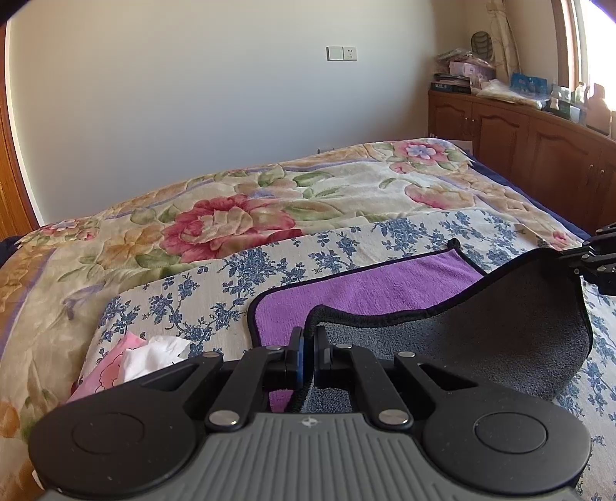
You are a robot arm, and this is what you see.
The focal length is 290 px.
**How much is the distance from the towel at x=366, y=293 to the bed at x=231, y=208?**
388 millimeters

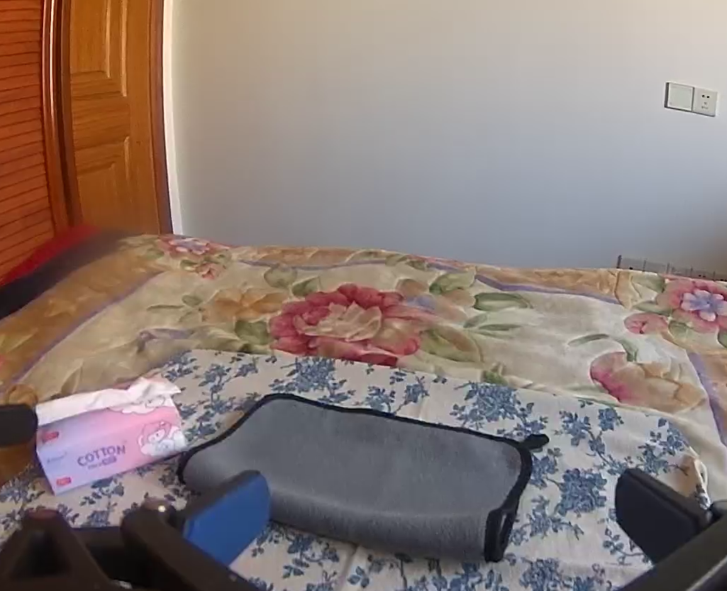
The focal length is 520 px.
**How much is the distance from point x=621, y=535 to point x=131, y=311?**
821 millimeters

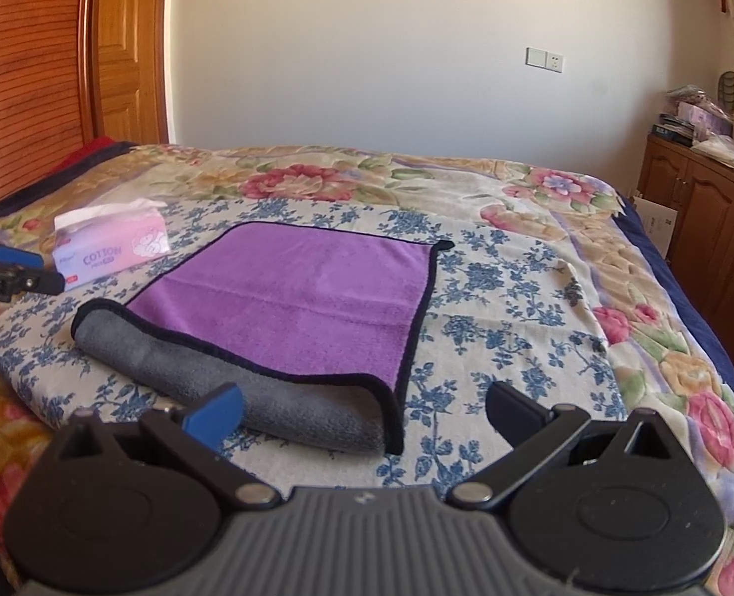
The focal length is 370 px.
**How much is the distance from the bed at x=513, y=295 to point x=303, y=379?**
247 millimeters

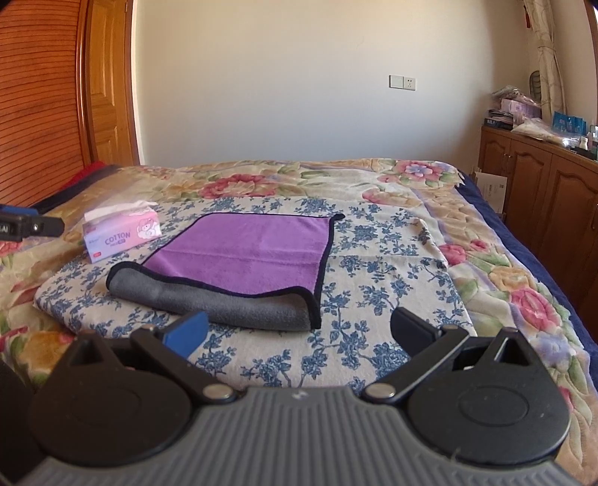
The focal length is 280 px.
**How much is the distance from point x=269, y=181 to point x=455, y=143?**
1372 millimeters

